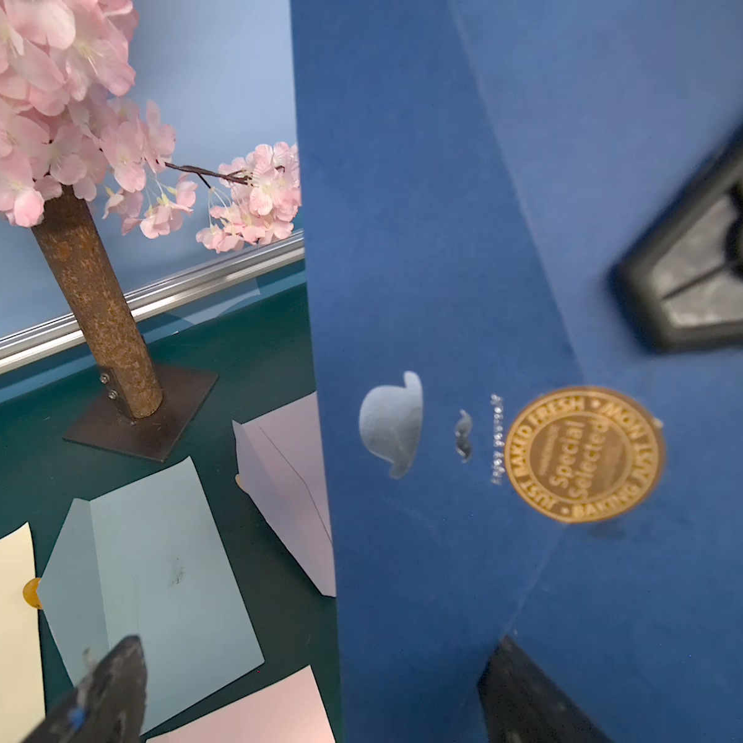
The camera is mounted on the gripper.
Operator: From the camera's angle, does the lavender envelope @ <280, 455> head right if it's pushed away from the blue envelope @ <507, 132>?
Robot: no
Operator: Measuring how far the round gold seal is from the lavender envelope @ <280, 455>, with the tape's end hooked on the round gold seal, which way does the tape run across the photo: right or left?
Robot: left
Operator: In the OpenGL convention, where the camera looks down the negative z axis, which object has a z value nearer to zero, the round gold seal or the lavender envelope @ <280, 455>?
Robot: the round gold seal
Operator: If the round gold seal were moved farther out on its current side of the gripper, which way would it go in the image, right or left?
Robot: right
